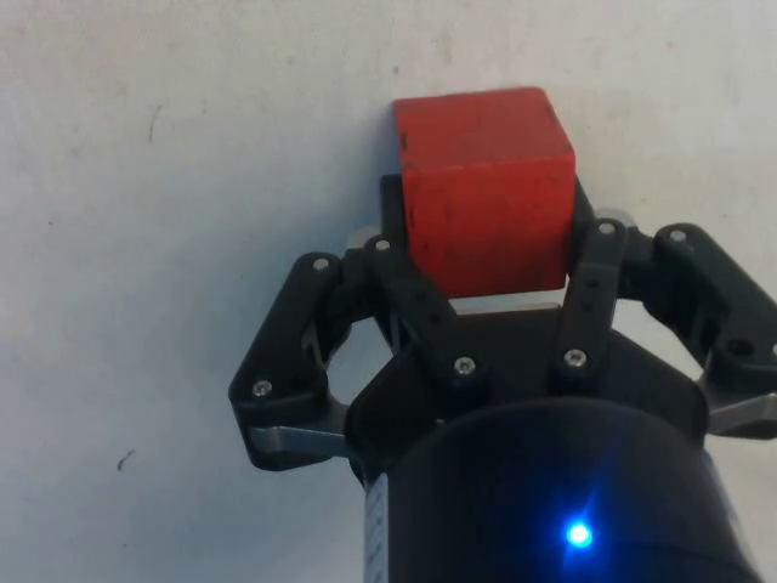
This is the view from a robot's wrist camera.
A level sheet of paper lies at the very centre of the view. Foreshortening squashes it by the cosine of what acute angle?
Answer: 38°
